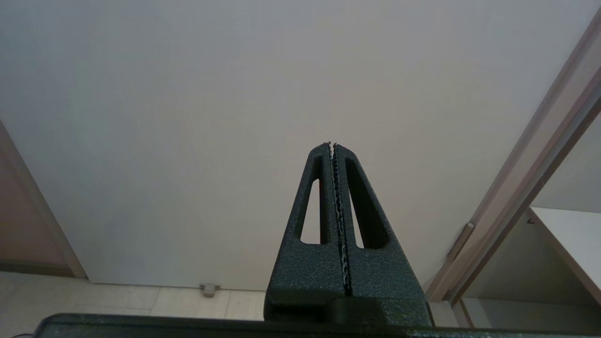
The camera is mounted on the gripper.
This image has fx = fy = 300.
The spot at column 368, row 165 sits 22.2 in from the camera.
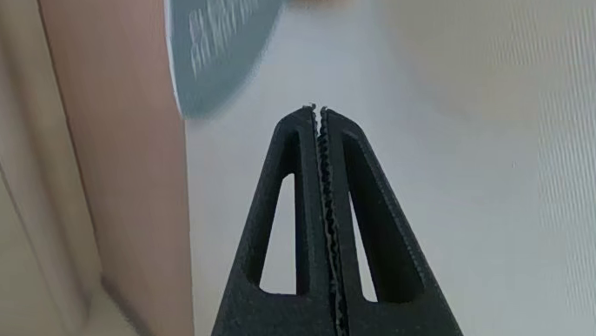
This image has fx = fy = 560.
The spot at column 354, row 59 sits 9.2 in from the camera.
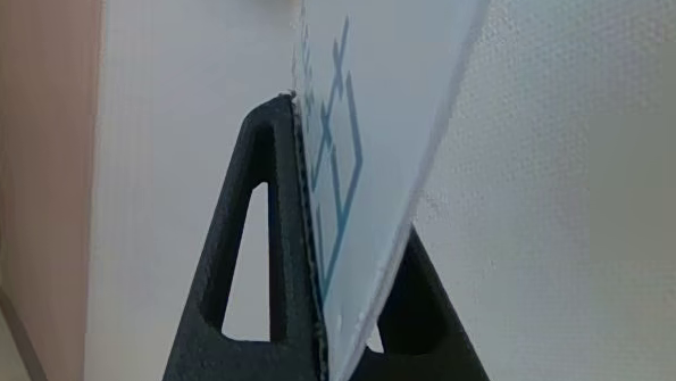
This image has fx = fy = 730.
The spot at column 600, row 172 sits 5.3 in from the camera.
